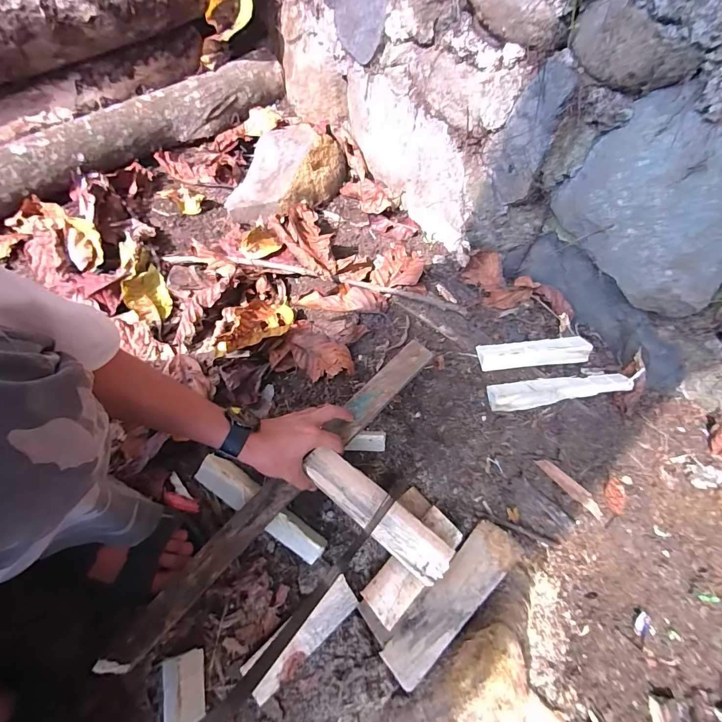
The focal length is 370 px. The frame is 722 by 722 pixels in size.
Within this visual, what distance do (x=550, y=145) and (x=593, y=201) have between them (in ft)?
0.359

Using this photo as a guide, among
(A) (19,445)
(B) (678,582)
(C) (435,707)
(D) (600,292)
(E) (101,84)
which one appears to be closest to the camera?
(A) (19,445)

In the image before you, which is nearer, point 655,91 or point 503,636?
point 503,636

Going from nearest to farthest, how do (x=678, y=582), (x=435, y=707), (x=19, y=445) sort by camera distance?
(x=19, y=445) < (x=435, y=707) < (x=678, y=582)

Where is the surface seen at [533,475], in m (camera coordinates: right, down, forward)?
(0.268, 0.178, 0.572)

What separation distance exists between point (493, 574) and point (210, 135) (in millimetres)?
1113

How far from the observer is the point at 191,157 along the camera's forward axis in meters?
0.939

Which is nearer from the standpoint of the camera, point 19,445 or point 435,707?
point 19,445

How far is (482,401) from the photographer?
0.629m

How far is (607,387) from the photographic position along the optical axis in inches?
24.16

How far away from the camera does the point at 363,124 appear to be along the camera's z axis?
2.859 ft

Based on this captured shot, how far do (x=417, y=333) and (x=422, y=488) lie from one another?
0.930ft

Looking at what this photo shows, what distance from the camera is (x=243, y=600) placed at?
48.1 centimetres

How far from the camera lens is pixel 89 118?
819 millimetres

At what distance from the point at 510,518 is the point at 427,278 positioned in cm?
46.6

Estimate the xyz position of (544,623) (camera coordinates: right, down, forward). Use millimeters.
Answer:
(238, 340, 474)

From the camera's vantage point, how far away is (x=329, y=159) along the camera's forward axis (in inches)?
33.84

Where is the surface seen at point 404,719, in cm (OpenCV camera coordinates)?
(4.7, 39.0, 40.0)

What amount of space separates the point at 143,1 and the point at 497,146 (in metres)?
0.836

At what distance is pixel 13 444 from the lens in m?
0.162

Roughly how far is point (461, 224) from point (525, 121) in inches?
8.11

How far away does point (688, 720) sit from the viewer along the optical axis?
445 millimetres

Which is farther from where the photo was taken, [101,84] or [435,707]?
[101,84]
